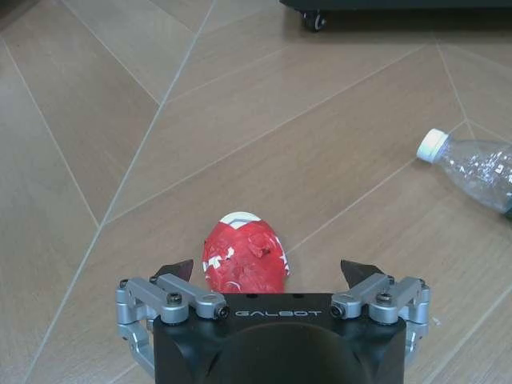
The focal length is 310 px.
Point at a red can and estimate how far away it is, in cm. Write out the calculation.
Position in the image: (244, 252)
Endpoints: (202, 252), (285, 252)
Span in the image = 285 - 202 = 83 px
Real span ≈ 7.0 cm
Depth = focal length · real span / span in the image = 310 · 7.0 / 83 = 26.1 cm
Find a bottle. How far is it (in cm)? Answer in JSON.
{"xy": [473, 163], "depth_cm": 29.8}
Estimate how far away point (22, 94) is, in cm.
47.8
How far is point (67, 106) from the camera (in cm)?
45.2
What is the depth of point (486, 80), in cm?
43.3
